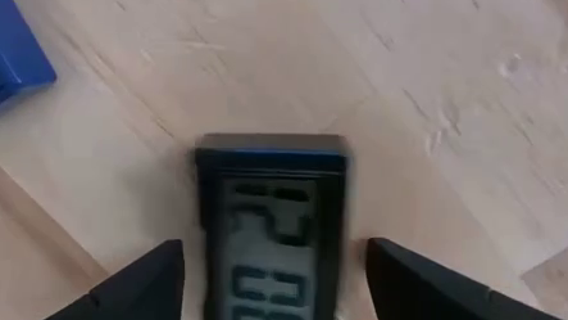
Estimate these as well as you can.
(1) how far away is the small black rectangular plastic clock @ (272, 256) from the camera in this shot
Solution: 94 mm
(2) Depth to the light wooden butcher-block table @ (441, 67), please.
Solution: 92 mm
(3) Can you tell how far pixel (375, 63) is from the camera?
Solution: 92 mm
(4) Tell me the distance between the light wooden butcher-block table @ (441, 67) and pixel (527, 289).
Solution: 60 mm
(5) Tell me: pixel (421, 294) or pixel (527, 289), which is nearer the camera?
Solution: pixel (421, 294)
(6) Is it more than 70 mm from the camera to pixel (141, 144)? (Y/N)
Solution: Y
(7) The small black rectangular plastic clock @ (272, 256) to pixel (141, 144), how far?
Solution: 41 mm
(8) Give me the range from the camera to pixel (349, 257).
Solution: 106 mm
